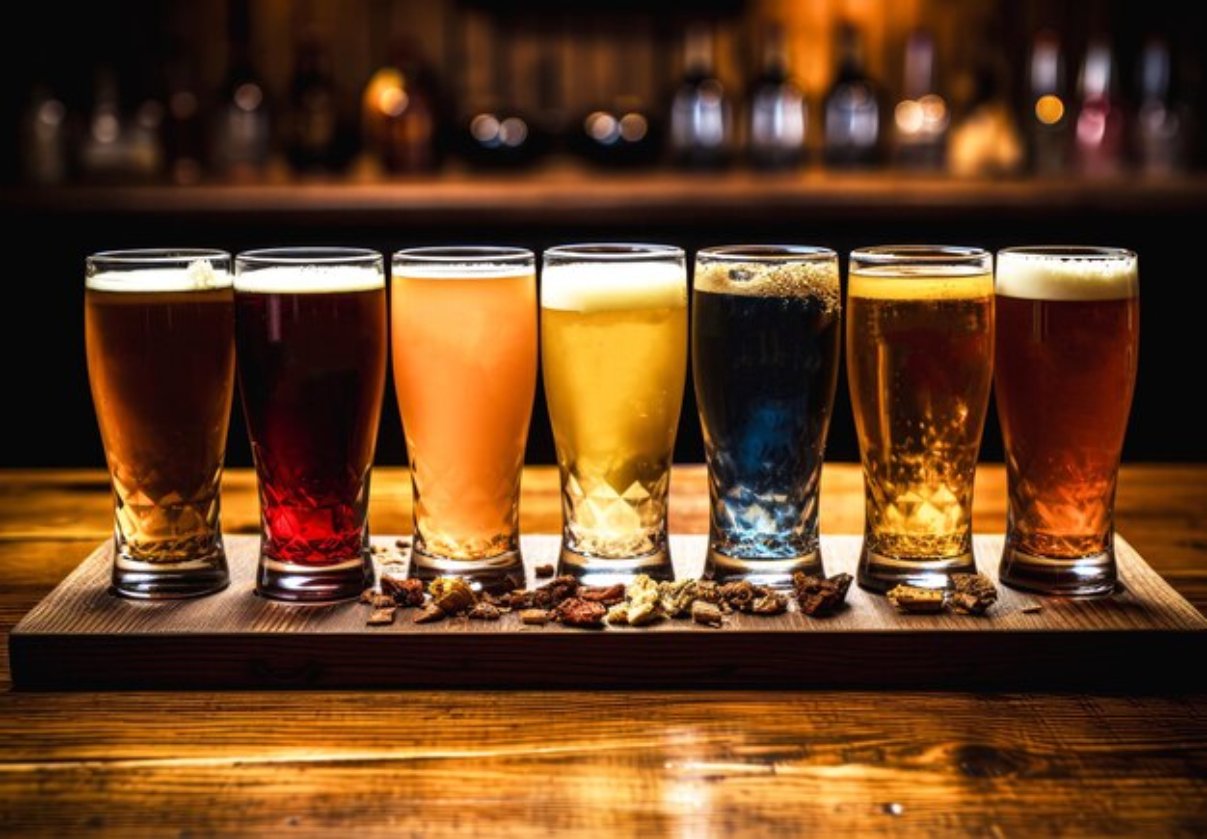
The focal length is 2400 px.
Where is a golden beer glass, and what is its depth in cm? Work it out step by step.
Location: (916, 404)
Endpoints: (916, 581), (920, 245)
Size in the image = √((920 − 916)² + (581 − 245)²) = 336 px
Physical size ≈ 14.4 cm
Distance = focal length × physical size ÷ size in the image = 2400 × 14.4 ÷ 336 = 102.9 cm
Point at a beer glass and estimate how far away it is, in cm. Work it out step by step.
Location: (162, 411)
Endpoints: (151, 249), (170, 596)
Size in the image = √((170 − 151)² + (596 − 249)²) = 348 px
Physical size ≈ 14.7 cm
Distance = focal length × physical size ÷ size in the image = 2400 × 14.7 ÷ 348 = 101.4 cm
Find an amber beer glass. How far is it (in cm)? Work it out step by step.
Location: (313, 409)
Endpoints: (309, 247), (317, 598)
Size in the image = √((317 − 309)² + (598 − 247)²) = 351 px
Physical size ≈ 14.9 cm
Distance = focal length × physical size ÷ size in the image = 2400 × 14.9 ÷ 351 = 101.9 cm
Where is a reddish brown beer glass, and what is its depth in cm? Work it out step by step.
Location: (1063, 409)
Endpoints: (1059, 591), (1067, 247)
Size in the image = √((1067 − 1059)² + (591 − 247)²) = 344 px
Physical size ≈ 14.7 cm
Distance = focal length × physical size ÷ size in the image = 2400 × 14.7 ÷ 344 = 102.6 cm
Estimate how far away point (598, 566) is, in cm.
105.2
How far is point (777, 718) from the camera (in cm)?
92.2
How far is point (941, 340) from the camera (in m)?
1.018
